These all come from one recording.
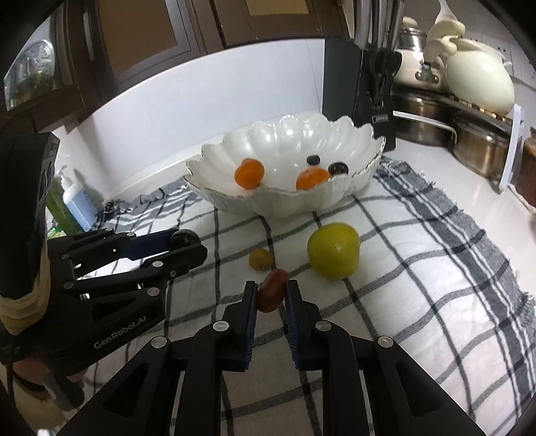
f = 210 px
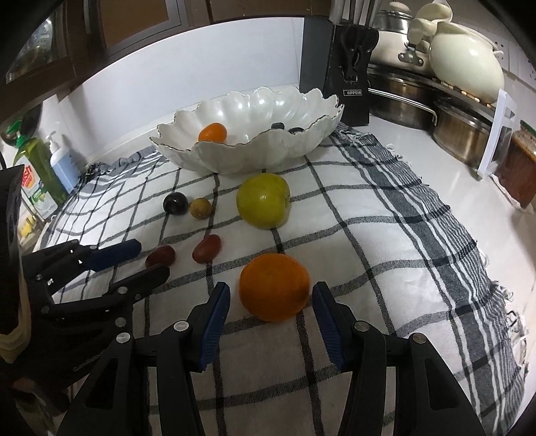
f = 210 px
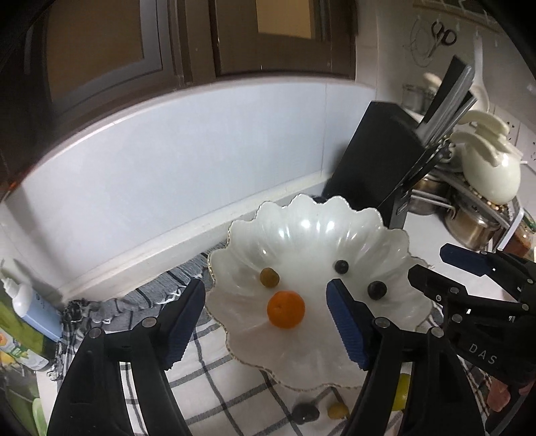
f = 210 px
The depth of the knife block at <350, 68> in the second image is 25 cm.
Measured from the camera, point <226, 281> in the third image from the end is 20 cm away.
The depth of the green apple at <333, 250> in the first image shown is 15 cm.
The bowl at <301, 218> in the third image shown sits 33 cm from the camera.
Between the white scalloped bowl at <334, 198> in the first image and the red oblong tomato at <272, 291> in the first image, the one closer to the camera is the red oblong tomato.
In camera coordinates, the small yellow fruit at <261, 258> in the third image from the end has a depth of 19 cm.
